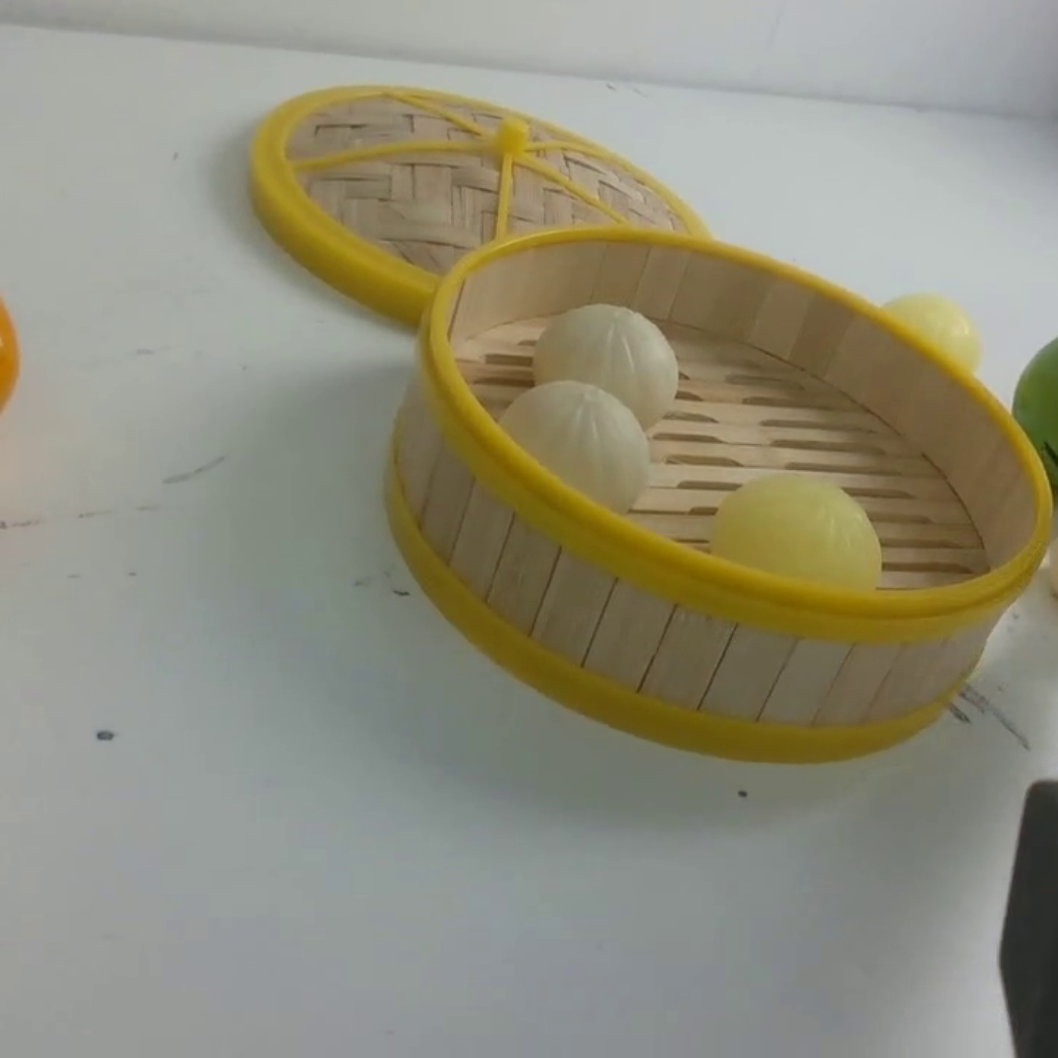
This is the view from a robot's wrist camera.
I need the width of the basket at pixel column 757, row 666. Report lengths in mm. Answer: approximately 192 mm
